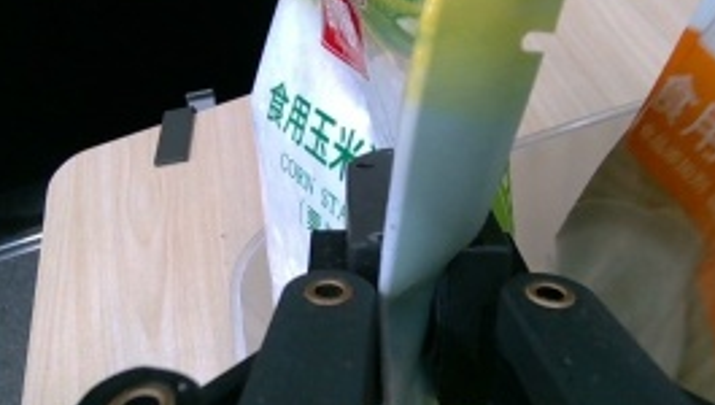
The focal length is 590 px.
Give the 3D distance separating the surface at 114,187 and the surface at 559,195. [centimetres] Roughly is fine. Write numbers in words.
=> Twenty-six centimetres.
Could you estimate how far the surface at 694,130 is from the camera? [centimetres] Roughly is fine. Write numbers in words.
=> Sixteen centimetres.
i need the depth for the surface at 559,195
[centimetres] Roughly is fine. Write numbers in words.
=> Twenty-two centimetres.
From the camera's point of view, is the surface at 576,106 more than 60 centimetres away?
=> No.
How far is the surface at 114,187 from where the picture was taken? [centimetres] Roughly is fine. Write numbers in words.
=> Thirty-five centimetres.
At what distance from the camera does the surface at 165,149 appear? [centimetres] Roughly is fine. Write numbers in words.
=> Thirty-six centimetres.
